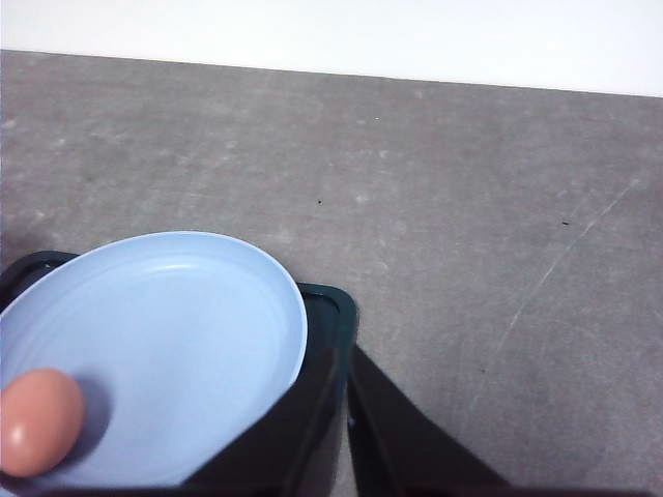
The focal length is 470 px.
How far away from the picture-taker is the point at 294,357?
0.281 metres

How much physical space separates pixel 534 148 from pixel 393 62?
0.748 feet

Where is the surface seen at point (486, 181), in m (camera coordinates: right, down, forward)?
(0.147, -0.066, 0.474)

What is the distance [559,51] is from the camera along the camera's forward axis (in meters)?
0.598

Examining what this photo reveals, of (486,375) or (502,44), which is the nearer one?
(486,375)

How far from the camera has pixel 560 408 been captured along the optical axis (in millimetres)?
295

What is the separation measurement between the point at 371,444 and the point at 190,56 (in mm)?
690

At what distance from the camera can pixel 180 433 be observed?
271 millimetres

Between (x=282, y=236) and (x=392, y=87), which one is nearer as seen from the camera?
(x=282, y=236)

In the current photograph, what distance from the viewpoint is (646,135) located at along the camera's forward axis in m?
0.552

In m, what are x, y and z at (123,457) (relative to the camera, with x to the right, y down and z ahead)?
(-0.119, 0.116, 0.260)

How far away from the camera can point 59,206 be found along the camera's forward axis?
0.426 metres

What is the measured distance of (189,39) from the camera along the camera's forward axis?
0.644 m

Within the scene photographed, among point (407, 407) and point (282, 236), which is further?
point (282, 236)

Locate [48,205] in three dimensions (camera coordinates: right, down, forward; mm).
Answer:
(-265, -38, 427)

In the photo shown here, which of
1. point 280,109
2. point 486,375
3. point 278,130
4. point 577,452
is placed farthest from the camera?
point 280,109

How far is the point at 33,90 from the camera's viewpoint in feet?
1.943

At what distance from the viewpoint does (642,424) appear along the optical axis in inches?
11.38

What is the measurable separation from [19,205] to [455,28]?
1.721 ft

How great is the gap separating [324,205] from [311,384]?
1.139ft

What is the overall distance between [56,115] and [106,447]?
436 mm

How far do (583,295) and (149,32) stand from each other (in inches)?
24.56

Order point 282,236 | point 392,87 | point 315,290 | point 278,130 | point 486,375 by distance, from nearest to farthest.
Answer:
point 486,375 < point 315,290 < point 282,236 < point 278,130 < point 392,87
